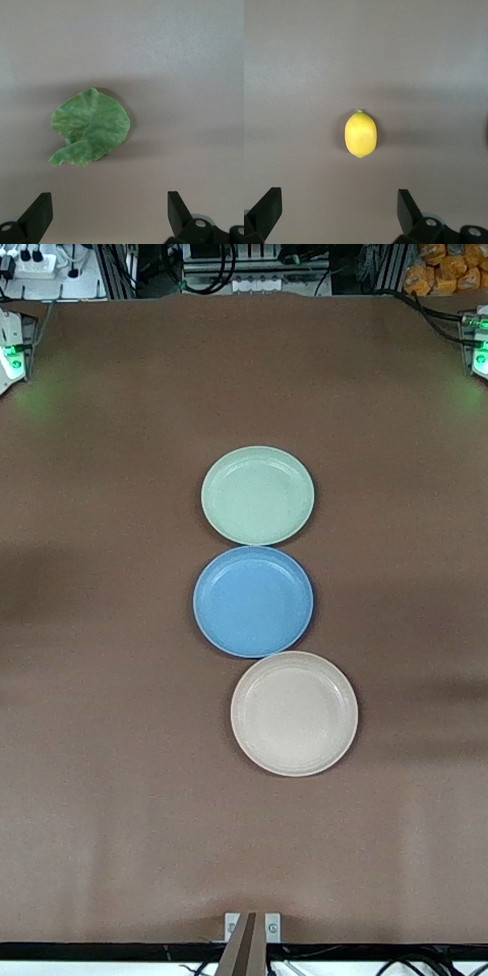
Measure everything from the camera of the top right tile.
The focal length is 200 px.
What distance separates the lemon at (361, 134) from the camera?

36.3 centimeters

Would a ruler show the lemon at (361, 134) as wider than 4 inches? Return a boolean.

False

